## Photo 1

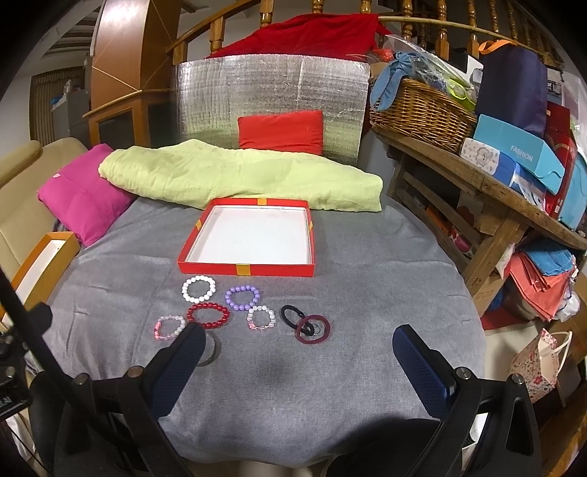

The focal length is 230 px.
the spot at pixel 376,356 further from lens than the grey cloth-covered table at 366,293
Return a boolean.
False

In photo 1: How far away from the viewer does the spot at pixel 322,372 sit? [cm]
28.5

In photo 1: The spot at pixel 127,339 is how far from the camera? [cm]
28.1

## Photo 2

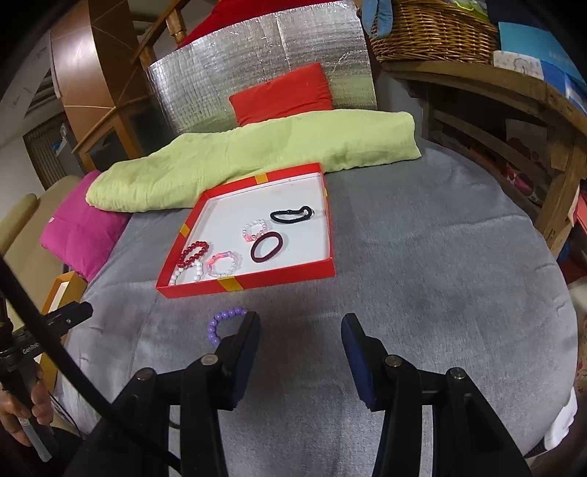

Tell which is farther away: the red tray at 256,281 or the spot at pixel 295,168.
spot at pixel 295,168

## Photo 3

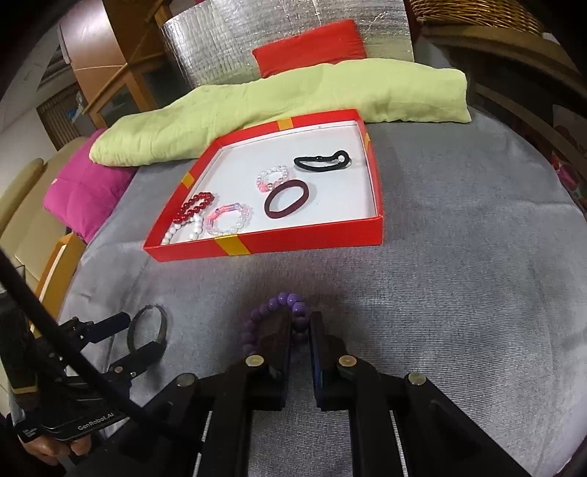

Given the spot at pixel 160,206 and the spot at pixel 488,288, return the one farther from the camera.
spot at pixel 160,206

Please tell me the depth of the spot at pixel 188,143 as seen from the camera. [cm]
36.6

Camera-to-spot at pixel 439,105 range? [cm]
26.2

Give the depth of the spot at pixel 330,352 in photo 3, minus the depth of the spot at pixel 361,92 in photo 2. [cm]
-65.5

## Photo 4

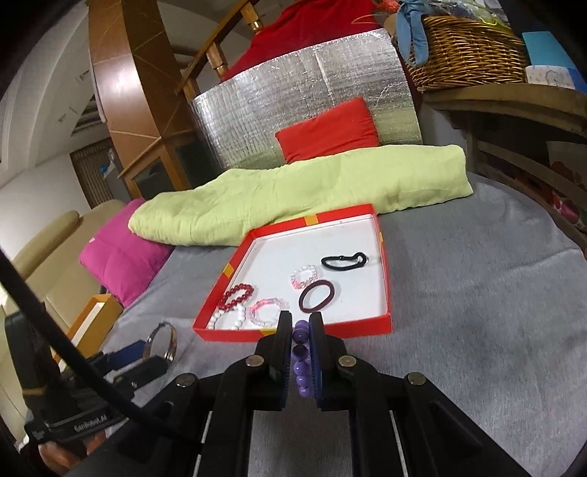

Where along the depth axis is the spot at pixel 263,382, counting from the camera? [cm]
7.8

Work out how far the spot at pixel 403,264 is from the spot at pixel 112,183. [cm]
510.0

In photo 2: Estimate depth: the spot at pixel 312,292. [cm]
25.8

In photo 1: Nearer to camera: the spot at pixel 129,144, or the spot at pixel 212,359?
spot at pixel 212,359

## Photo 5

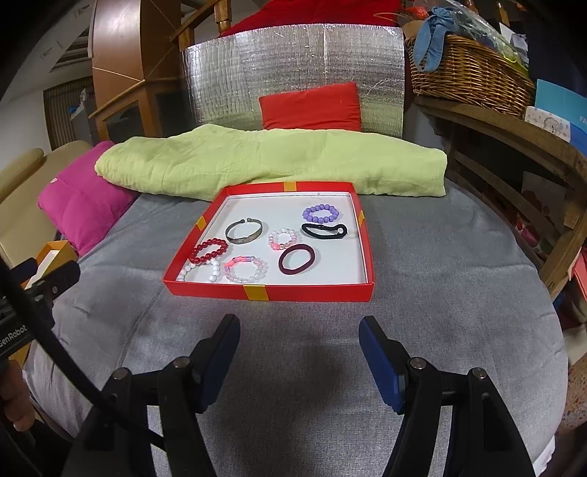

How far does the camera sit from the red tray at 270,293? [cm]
24.9

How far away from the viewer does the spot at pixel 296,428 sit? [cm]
15.4

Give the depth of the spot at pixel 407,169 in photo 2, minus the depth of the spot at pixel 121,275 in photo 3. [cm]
14.1

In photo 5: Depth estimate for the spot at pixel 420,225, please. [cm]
35.9

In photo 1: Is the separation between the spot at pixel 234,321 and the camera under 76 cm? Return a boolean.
True

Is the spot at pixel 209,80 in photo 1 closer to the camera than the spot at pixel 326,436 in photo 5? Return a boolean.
False

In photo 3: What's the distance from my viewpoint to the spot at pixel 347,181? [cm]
22.9

